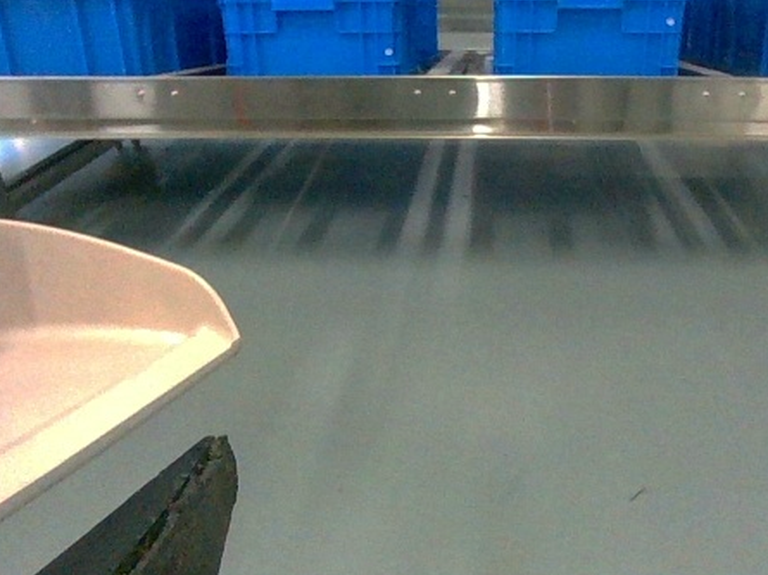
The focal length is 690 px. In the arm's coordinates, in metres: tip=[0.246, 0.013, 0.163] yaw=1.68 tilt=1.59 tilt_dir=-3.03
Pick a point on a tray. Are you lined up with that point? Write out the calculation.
Tray: pixel (57, 344)
Where the gripper would land if it went straight down: below the image
Error right in the image ≈ -0.183 m
Error up in the image ≈ 0.174 m
Image right, in the arm's axes = (cos(yaw), sin(yaw)) = (cos(1.68), sin(1.68)) = (-0.109, 0.994)
Image up, in the arm's axes = (-sin(yaw), cos(yaw)) = (-0.994, -0.109)
Move = error right × image right + error up × image up = -0.183 × (-0.109, 0.994) + 0.174 × (-0.994, -0.109) = (-0.153, -0.201) m
New position = tip + move = (0.246, 0.013) + (-0.153, -0.201) = (0.093, -0.188) m
Length of the move = √((-0.153)² + (-0.201)²) = 0.253 m
Lined up (within 0.02 m)? 0.253 ≥ 0.02, so no
